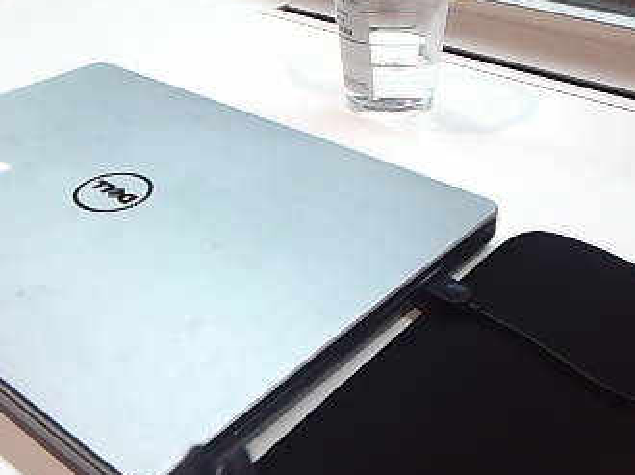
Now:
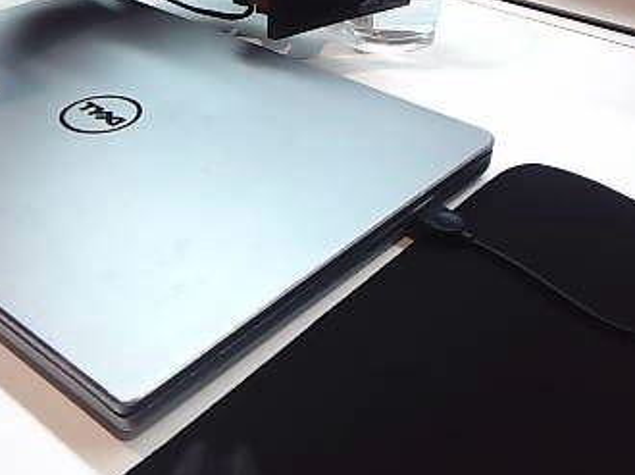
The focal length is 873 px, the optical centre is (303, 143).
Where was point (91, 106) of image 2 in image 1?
[103, 184]
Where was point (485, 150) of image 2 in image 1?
[490, 220]
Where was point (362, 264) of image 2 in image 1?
[372, 338]
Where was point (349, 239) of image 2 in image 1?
[358, 314]
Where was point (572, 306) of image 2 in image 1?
[580, 377]
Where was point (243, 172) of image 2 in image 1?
[253, 247]
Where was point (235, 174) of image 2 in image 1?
[245, 249]
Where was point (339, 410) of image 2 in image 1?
out of view
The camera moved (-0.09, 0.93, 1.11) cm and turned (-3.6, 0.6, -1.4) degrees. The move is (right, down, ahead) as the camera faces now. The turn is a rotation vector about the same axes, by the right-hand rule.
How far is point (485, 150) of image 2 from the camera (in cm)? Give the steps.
Match in image 1: (490, 220)
Lens distortion: small
Corrected for the turn = (490, 220) rotated by (3.6, -0.6, 1.4) degrees = (479, 169)
Shift in y = 169 - 150 = 19 px
Pixels from centre = 169 - 143 = 26 px
Depth = (focal length * move down - pixels from centre * move ahead) / shift = (873 * 0.93 - 26 * 1.11) / 19 = (811.89 - 28.86) / 19 = 783.03 / 19 = 41.2 cm
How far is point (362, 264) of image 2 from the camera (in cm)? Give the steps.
Match in image 1: (372, 338)
Lens distortion: small
Corrected for the turn = (372, 338) rotated by (3.6, -0.6, 1.4) degrees = (358, 283)
Shift in y = 283 - 264 = 19 px
Pixels from centre = 283 - 143 = 140 px
Depth = (focal length * move down - pixels from centre * move ahead) / shift = (873 * 0.93 - 140 * 1.11) / 19 = (811.89 - 155.4) / 19 = 656.49 / 19 = 34.6 cm
